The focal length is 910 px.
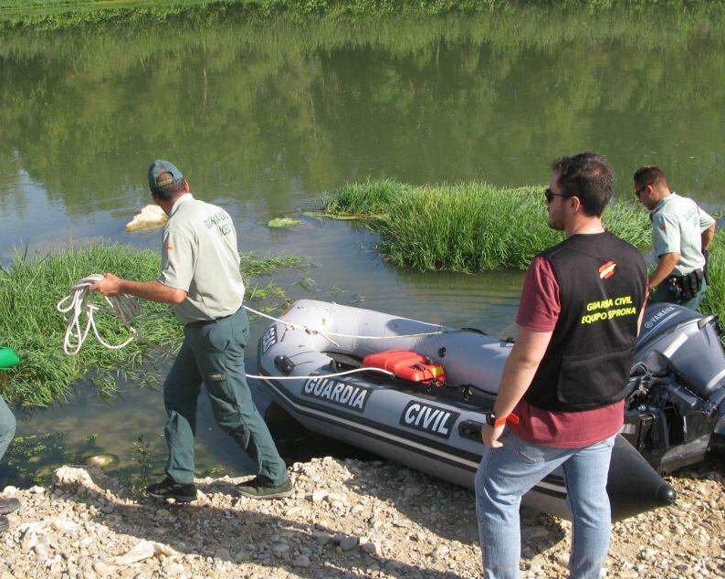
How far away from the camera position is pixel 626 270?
9.95 feet

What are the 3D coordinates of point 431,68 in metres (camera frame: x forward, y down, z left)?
(18.17, -4.39, -1.36)

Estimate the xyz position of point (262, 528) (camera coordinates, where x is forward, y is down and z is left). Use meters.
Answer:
(4.29, 1.13, 0.48)

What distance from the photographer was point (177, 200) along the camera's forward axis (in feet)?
13.6

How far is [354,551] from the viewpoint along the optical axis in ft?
13.3

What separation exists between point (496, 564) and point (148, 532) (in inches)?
71.6

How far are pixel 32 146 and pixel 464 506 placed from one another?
448 inches

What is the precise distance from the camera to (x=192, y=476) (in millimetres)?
4489

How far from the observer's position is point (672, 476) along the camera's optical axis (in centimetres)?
455

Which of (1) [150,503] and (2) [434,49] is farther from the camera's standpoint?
(2) [434,49]

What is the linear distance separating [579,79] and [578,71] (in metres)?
0.79

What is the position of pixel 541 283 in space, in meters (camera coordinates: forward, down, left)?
(2.90, -0.02, -0.57)

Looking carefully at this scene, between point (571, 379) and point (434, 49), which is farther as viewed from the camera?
point (434, 49)

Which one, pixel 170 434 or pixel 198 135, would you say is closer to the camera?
pixel 170 434

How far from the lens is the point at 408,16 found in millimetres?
26289

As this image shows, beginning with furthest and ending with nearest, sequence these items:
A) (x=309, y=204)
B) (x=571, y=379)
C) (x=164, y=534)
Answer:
1. (x=309, y=204)
2. (x=164, y=534)
3. (x=571, y=379)

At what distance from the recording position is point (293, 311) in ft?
21.1

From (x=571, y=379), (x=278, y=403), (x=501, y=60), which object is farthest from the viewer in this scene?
(x=501, y=60)

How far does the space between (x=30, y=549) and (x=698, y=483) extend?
316cm

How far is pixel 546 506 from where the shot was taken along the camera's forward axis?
416 cm

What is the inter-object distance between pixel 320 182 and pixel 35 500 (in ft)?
24.8

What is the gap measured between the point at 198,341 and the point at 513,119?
34.4ft

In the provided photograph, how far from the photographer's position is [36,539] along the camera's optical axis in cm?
402
